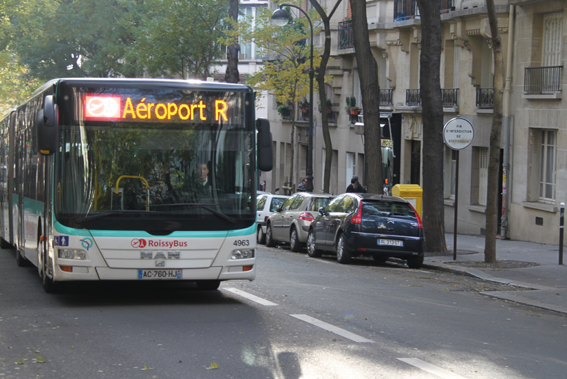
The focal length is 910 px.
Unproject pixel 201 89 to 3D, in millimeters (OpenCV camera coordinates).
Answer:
(-1019, -1243, 11396)

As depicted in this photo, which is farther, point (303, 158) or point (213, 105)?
point (303, 158)

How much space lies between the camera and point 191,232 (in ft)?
36.3

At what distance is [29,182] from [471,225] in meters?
18.8

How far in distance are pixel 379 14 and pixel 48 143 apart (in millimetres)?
26714

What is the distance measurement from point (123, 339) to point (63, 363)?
1141mm

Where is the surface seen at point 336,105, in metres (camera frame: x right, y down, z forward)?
(2.50, -3.91, 42.48)

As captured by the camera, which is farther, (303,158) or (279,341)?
(303,158)

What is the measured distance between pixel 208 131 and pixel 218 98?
1.47 feet

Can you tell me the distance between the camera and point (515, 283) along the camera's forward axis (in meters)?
15.4

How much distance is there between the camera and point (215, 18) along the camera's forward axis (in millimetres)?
45392

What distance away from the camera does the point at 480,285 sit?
50.7 feet

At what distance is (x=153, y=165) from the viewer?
11.0 meters

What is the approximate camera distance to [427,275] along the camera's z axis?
17.1 meters

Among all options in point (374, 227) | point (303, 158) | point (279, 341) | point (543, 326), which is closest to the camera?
point (279, 341)

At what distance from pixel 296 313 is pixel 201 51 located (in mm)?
37258

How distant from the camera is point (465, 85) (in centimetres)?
3005

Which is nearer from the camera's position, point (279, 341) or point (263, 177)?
point (279, 341)

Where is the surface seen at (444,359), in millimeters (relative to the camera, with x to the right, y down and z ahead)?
(1430, 1503, 7997)

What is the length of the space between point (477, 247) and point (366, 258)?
11.3 ft

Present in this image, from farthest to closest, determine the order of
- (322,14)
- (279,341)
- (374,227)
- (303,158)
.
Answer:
(303,158)
(322,14)
(374,227)
(279,341)

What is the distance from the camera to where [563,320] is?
37.0 feet

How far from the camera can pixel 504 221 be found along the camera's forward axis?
2630cm
